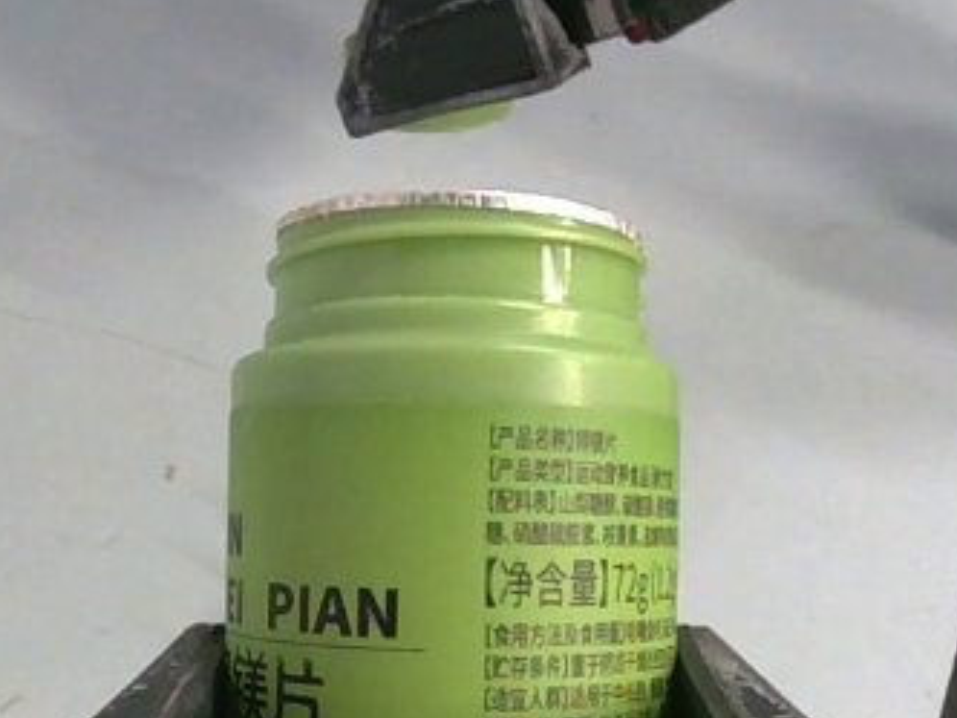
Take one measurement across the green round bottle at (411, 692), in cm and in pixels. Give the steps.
True span: about 4.3 cm
Edges: (230, 690), (665, 696)
Span in the image = sqrt((665 - 230)^2 + (696 - 690)^2) = 435 px
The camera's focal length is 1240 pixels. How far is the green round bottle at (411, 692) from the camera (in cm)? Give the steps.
Depth = focal length * true span / span in the image = 1240 * 4.3 / 435 = 12.3 cm
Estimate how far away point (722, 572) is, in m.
0.379
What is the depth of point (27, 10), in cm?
44.8
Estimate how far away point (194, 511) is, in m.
0.369
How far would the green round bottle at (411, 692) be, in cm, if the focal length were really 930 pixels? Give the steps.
Depth = focal length * true span / span in the image = 930 * 4.3 / 435 = 9.2 cm
